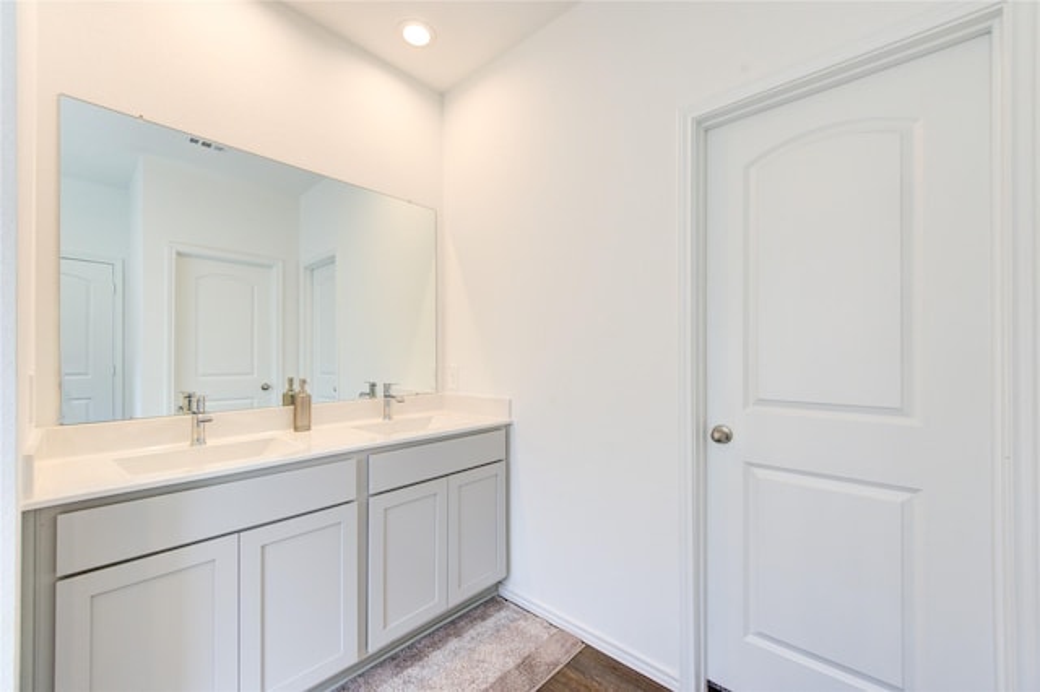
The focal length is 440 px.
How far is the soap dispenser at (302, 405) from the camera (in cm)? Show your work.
Edges: (302, 378), (302, 432)
Physical span ~ 23.5 cm
Apparent span = 432 - 378 = 54 px
Distance from the camera = focal length * physical span / apparent span = 440 * 23.5 / 54 = 191.5 cm
